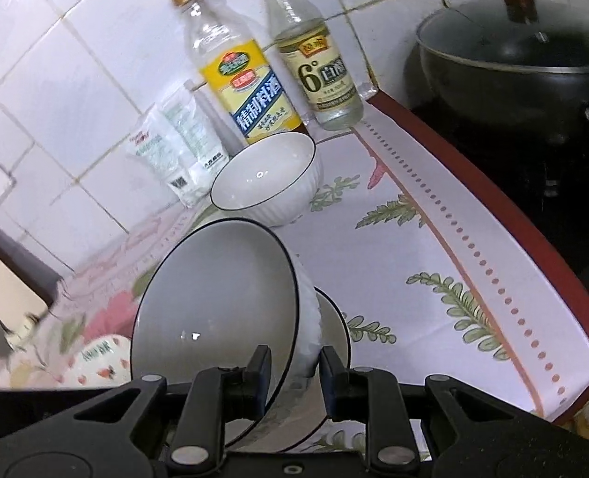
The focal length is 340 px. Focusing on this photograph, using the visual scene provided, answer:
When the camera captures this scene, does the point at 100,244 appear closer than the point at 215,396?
No

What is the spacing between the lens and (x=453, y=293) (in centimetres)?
23.6

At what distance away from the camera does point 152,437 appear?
0.067 meters

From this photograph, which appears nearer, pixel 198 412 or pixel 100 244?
pixel 198 412

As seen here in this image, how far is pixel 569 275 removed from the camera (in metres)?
0.196

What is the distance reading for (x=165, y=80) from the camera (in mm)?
399

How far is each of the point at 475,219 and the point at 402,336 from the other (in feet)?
0.395

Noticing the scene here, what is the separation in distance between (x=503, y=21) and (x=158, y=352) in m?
0.477

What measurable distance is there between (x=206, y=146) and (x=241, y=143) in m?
0.061

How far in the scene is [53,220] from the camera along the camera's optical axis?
47.8cm

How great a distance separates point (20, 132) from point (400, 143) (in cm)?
51.1

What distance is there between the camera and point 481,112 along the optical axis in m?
0.278

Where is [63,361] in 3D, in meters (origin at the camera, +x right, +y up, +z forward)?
(-0.337, -0.168, 0.403)

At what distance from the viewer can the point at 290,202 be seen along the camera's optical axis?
316 millimetres

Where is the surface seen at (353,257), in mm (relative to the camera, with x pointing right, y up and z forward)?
(51, -15, 298)

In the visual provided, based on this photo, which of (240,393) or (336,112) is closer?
(240,393)

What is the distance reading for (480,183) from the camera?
0.283 m

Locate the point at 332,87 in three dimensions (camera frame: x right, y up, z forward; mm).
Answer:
(45, 185, 393)

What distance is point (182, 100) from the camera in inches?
15.99

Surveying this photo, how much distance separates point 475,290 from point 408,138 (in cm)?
20.6

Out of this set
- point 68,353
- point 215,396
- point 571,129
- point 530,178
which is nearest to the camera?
point 215,396

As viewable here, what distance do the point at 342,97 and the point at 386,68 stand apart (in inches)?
4.32

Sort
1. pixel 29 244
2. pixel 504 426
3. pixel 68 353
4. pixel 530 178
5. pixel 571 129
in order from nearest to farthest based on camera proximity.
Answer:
1. pixel 504 426
2. pixel 571 129
3. pixel 530 178
4. pixel 68 353
5. pixel 29 244
